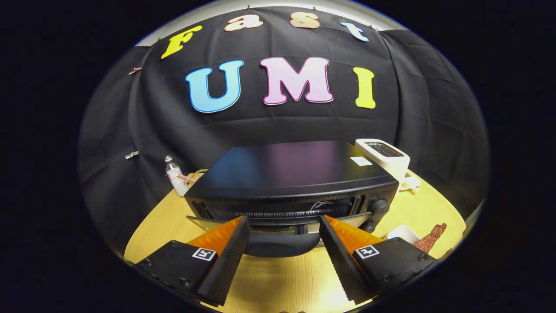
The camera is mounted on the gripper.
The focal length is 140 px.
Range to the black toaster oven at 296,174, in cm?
Its depth is about 21.3cm.

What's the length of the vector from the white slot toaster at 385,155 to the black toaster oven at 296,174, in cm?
roughly 31.1cm

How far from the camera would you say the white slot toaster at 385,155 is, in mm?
The depth is 340mm.

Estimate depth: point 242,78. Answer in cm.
Maybe 56.5cm.

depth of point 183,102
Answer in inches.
Its depth is about 21.9in.

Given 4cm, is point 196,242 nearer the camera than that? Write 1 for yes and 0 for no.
0

